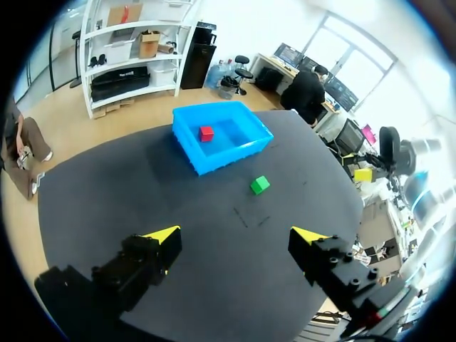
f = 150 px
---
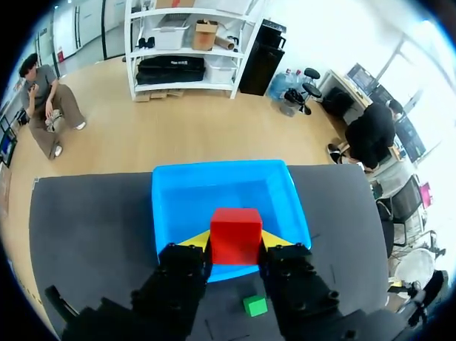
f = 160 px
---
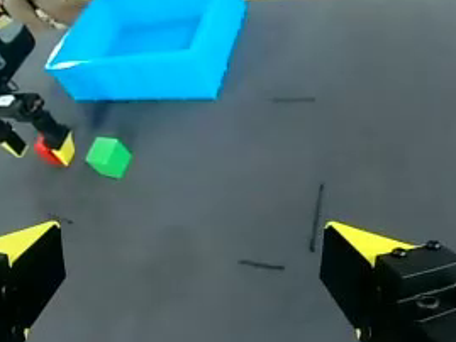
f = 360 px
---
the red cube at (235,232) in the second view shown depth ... 9 centimeters.
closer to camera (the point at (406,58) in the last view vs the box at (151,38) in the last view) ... The point at (406,58) in the last view.
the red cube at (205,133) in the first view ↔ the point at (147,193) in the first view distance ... 20 centimeters.
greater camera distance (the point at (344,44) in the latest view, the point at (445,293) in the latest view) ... The point at (344,44) in the latest view.
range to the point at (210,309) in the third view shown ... 27 centimeters.
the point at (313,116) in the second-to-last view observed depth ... 193 centimeters.
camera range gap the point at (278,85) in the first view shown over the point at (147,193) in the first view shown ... 242 centimeters.
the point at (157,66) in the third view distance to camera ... 35 centimeters.
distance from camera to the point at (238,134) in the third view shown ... 35 centimeters.
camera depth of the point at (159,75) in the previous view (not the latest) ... 120 centimeters.
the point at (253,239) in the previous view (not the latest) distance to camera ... 9 centimeters.
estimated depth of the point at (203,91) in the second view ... 159 centimeters.
